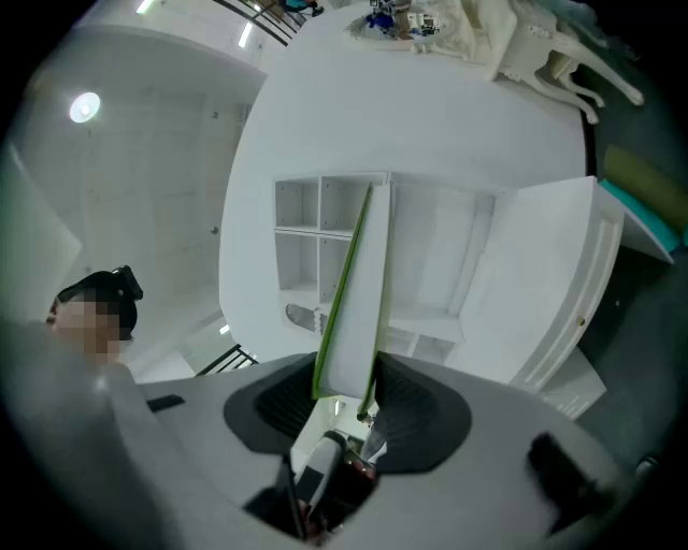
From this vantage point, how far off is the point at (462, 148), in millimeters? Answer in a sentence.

The distance from the camera to the point at (462, 148) is 589 millimeters.

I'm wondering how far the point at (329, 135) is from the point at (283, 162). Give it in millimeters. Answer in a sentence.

The segment joining the point at (283, 162) and the point at (329, 135) has a length of 401 millimeters.

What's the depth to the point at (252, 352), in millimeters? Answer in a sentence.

Along the camera's viewing axis, the point at (252, 352) is 2271 millimeters out.

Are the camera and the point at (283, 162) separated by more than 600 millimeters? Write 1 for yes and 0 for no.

1

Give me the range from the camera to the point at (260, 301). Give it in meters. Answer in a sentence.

The distance from the camera to the point at (260, 301) is 1.625 meters.

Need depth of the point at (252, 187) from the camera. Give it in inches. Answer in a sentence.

The distance between the lens and the point at (252, 187) is 47.5 inches.

